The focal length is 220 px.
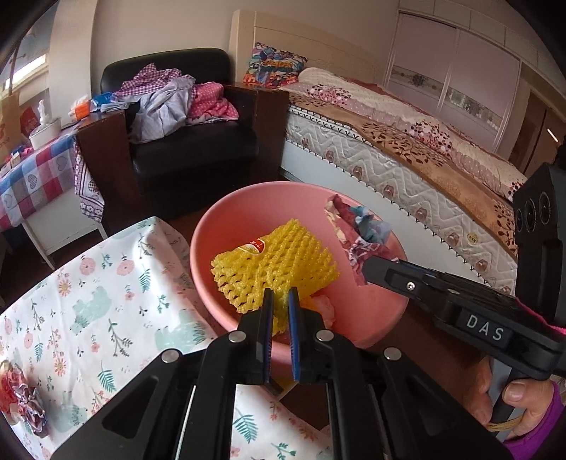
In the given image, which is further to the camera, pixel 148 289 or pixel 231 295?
pixel 148 289

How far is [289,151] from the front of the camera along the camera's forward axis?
1.060m

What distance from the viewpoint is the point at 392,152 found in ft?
2.113

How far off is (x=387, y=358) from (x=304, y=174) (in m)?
1.075

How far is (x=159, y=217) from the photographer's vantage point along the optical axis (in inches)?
32.64

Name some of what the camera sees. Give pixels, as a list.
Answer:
- pink basin [371, 311]

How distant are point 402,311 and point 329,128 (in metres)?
0.855

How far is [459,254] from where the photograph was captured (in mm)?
588

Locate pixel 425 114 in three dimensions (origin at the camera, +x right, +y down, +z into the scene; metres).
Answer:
(0.727, -0.639, 0.788)

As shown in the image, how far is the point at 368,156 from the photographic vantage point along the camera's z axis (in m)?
0.741

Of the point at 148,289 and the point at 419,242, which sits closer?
the point at 148,289

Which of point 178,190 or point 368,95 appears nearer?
point 178,190

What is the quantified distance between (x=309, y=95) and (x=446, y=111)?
212.3 cm

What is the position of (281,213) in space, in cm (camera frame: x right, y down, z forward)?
(-0.1, -3.7, 29.1)

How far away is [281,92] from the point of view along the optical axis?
0.823 m

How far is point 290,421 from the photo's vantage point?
0.120 metres

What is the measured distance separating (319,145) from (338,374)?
98.1 cm

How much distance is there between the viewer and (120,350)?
137 mm
